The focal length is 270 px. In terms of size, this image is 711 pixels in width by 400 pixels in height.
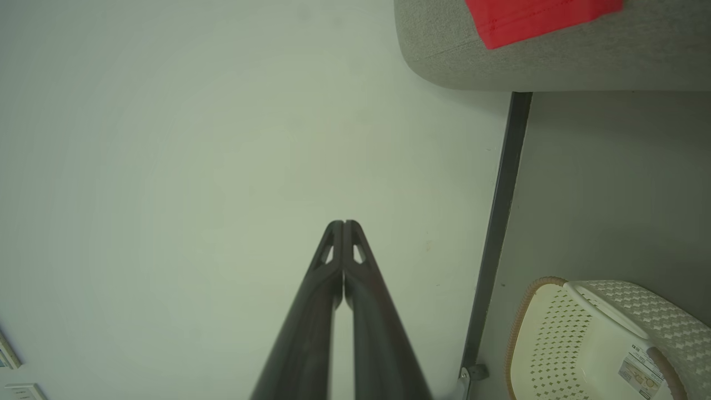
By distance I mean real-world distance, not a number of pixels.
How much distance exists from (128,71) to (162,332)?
587mm

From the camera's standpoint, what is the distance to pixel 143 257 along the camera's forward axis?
1.931 feet

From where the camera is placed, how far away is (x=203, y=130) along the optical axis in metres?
0.511

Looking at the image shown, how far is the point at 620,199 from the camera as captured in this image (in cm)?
42.8

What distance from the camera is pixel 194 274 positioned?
0.631m

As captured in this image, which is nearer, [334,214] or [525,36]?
[525,36]

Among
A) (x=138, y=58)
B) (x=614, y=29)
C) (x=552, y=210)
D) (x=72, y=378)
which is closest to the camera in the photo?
(x=614, y=29)

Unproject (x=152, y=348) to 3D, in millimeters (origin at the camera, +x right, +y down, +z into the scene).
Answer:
(-525, 328, 688)

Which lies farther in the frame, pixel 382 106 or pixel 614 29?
pixel 382 106

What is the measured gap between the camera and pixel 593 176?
46.7 centimetres

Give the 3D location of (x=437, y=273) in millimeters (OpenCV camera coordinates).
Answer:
(217, 141, 740)

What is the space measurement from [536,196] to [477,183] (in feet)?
0.407

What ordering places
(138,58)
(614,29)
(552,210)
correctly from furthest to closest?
(552,210) > (138,58) > (614,29)

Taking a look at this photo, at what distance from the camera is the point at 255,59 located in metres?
0.477

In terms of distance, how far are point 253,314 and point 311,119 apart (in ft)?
1.660

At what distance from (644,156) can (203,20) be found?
2.343ft

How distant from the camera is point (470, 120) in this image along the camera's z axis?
22.85 inches

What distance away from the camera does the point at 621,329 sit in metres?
0.294

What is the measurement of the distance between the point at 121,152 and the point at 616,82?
711mm

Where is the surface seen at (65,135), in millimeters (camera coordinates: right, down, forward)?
(-515, -150, 463)

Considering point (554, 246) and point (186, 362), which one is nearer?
point (554, 246)

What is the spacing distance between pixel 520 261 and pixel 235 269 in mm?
682

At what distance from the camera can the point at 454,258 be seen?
72.8 cm
